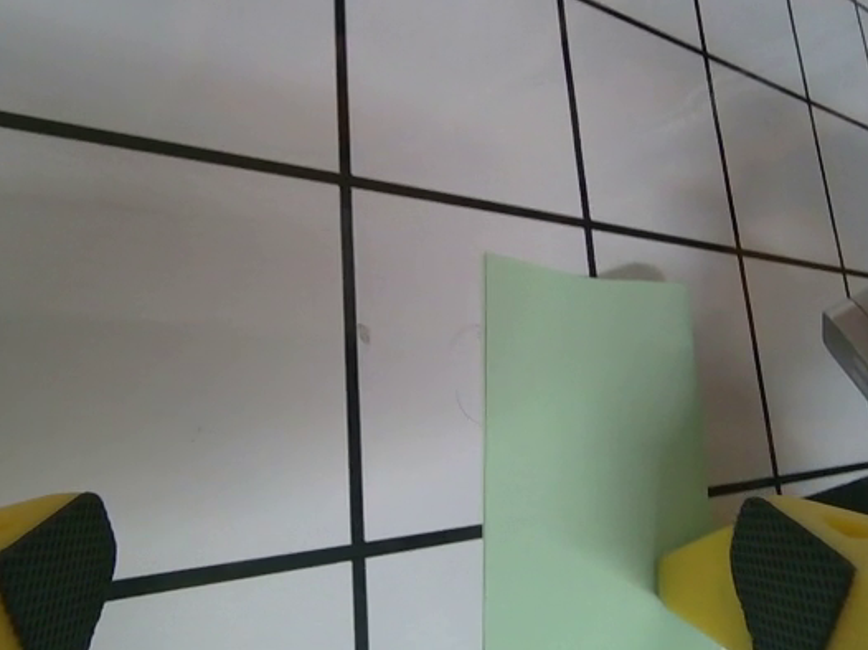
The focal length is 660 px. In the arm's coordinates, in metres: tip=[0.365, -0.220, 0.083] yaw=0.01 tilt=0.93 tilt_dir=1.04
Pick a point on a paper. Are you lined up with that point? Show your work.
Paper: pixel (593, 419)
Spot straight below the gripper: (242, 509)
Gap right in the image: about 0.119 m
Gap up in the image: about 0.028 m
Image right, in the arm's axes = (cos(yaw), sin(yaw)) = (cos(0.01), sin(0.01)) = (1.000, 0.010)
Image up, in the arm's axes = (-sin(yaw), cos(yaw)) = (-0.010, 1.000)
Move = gap right * image right + gap up * image up = 0.119 * (1.000, 0.010) + 0.028 * (-0.010, 1.000) = (0.119, 0.029) m
Goal = tip + move = (0.365, -0.220) + (0.119, 0.029) = (0.484, -0.191) m
Length of the move = sqrt(0.119^2 + 0.029^2) = 0.122 m
Lined up (within 0.02 m)? 0.122 >= 0.02, so no
